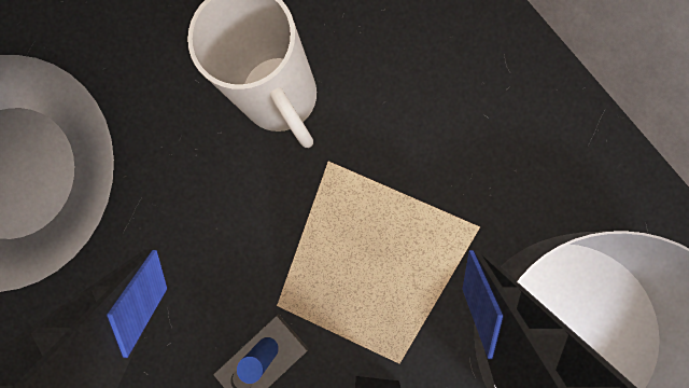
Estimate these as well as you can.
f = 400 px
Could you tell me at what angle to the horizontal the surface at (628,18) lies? ~90°
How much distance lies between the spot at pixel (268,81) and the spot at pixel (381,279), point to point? ~17.3 cm
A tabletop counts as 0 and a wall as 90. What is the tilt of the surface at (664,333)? ~72°
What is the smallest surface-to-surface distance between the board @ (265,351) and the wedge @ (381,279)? ~0.6 cm
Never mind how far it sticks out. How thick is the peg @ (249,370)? ~1.9 cm
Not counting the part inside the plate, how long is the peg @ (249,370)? ~5.3 cm
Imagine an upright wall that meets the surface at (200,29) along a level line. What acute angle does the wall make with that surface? ~0°
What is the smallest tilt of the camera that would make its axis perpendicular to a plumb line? ~84°
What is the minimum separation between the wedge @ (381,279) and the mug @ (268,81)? ~2.1 cm
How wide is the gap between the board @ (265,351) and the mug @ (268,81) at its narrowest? ~14.8 cm
